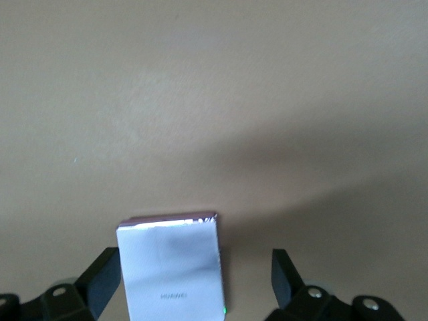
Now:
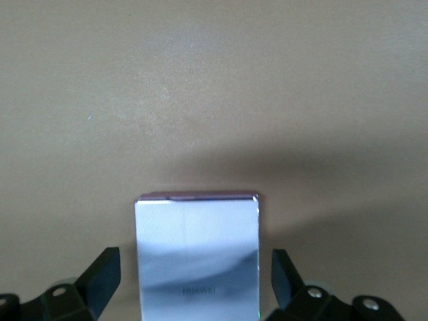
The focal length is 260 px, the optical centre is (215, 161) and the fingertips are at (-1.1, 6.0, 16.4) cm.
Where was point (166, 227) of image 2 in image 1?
[142, 246]
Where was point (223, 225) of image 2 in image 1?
[188, 243]
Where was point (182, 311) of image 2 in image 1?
[161, 313]
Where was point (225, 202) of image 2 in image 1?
[188, 225]
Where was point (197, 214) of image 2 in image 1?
[166, 235]
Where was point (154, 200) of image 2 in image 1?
[131, 225]
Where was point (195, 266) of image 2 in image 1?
[169, 276]
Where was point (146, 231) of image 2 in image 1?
[127, 251]
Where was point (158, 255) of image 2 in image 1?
[138, 269]
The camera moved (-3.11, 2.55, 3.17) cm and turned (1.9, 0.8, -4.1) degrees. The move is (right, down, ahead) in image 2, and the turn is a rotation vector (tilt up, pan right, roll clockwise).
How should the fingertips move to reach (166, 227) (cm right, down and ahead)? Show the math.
Match in image 1: (142, 246)
Lens distortion: small
With the camera's turn undone = (142, 246) rotated by (-1.9, -0.8, 4.1) degrees = (131, 250)
Disparity in x = 131 - 166 = -35 px
Pixels from centre = 131 - 215 = -84 px
Depth = (focal length * move right - pixels from centre * move ahead) / disparity = (260 * (-3.11) - (-84) * 3.17) / (-35) = (-808.6 - (-266.28)) / (-35) = -542.32 / (-35) = 15.5 cm
Right of the camera = (x - centre x) * depth / focal length = (166 - 215) * 15.5 / 260 = -2.9 cm
Down from the camera = (y - centre y) * depth / focal length = (227 - 161) * 15.5 / 260 = 3.9 cm
From the fingertips = (right, down, depth) - fingertips = (-2.9, 3.9, 15.5) - (-1.1, 6.0, 16.4) = (-1.8, -2.1, -0.9) cm
Between the fingers? no
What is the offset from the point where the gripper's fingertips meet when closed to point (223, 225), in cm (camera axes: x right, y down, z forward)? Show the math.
Match in image 1: (188, 243)
Lens distortion: small
With the camera's turn undone = (188, 243) rotated by (-1.9, -0.8, 4.1) degrees = (178, 250)
Disparity in x = 178 - 223 = -45 px
Pixels from centre = 178 - 215 = -37 px
Depth = (focal length * move right - pixels from centre * move ahead) / disparity = (260 * (-3.11) - (-37) * 3.17) / (-45) = (-808.6 - (-117.29)) / (-45) = -691.31 / (-45) = 15.4 cm
Right of the camera = (x - centre x) * depth / focal length = (223 - 215) * 15.4 / 260 = 0.5 cm
Down from the camera = (y - centre y) * depth / focal length = (225 - 161) * 15.4 / 260 = 3.8 cm
From the fingertips = (right, down, depth) - fingertips = (0.5, 3.8, 15.4) - (-1.1, 6.0, 16.4) = (1.6, -2.2, -1.0) cm
Between the fingers? no
